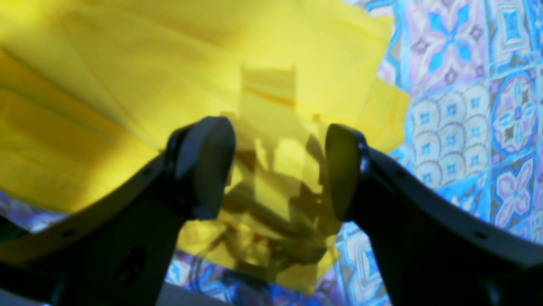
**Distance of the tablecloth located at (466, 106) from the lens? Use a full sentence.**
The tablecloth located at (466, 106) is at a depth of 21.5 centimeters.

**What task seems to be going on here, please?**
A gripper seems to be handling a piece of fabric, perhaps to fold or spread it.

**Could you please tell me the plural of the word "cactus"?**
Cacti or cactuses

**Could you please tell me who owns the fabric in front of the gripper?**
Sorry, the photo can't show that.

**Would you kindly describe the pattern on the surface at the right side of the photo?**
Ornate tile-like squares with floral motifs

